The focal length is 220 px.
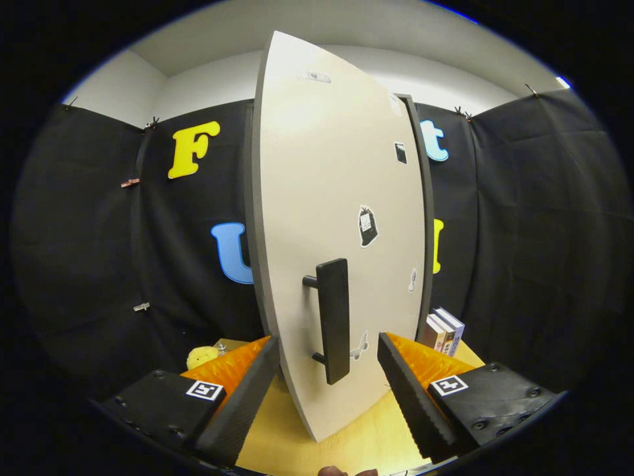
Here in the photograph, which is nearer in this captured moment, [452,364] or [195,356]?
[452,364]

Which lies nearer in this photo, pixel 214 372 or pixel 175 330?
pixel 214 372

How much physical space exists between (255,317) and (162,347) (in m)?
0.609

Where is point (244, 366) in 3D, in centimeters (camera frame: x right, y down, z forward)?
(-4.4, 8.4, 9.9)

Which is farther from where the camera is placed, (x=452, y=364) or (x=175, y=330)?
(x=175, y=330)

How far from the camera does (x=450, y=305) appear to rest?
100.8 centimetres

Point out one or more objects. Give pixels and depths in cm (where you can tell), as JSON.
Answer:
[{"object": "soft toy", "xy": [202, 357], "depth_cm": 56.7}, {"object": "table", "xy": [360, 439]}, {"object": "door", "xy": [334, 218]}]

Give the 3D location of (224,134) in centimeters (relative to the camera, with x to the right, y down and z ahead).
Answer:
(-40.5, -51.6, 77.8)

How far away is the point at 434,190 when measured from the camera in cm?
92.6

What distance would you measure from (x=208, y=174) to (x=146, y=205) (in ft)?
1.176

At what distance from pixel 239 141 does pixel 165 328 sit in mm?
1064

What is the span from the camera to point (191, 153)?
775 mm

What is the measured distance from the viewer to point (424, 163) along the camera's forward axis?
1.236 feet

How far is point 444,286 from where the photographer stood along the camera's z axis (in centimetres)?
99.3

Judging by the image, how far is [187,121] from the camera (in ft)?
2.494

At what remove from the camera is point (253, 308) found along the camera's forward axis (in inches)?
33.12

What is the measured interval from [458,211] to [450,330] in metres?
0.720

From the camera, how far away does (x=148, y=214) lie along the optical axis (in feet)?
2.521
